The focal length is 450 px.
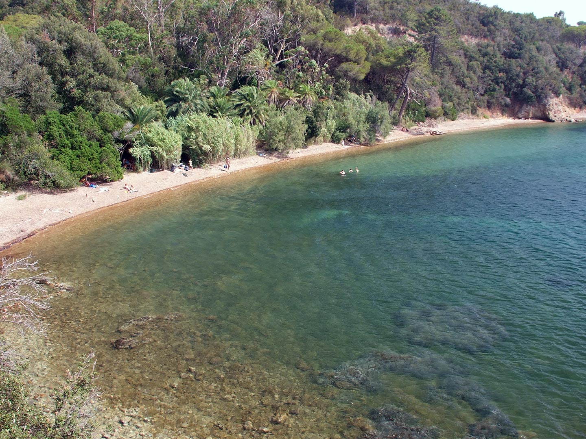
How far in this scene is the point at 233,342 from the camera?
15094mm

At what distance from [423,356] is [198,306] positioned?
28.4 feet

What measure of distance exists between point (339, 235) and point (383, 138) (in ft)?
113

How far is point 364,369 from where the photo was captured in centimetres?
1338

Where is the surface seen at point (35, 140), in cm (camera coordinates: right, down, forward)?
(-1611, -501, 2954)

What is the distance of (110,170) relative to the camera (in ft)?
106

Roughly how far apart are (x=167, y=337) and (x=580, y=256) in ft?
60.4

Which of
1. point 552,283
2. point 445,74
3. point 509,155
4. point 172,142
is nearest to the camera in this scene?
point 552,283

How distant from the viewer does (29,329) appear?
15.5m

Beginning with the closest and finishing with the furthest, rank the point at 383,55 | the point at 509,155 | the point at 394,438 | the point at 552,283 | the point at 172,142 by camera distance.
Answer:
the point at 394,438 → the point at 552,283 → the point at 172,142 → the point at 509,155 → the point at 383,55

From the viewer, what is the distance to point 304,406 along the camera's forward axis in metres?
12.0

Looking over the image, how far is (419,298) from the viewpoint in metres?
17.2

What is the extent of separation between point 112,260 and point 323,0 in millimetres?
64358

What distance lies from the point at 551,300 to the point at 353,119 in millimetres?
38335

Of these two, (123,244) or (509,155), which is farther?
(509,155)

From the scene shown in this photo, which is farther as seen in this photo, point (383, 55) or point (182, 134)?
point (383, 55)

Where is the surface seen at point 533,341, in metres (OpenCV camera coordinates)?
(7.92, 4.04, 14.06)

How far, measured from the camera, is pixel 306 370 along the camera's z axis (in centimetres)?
1356

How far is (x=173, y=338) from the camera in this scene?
15.4 metres

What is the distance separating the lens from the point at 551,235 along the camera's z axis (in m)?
22.6

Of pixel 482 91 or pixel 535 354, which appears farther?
pixel 482 91

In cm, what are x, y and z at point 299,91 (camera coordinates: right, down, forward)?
(82, -1450, 5041)

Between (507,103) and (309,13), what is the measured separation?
42181 mm
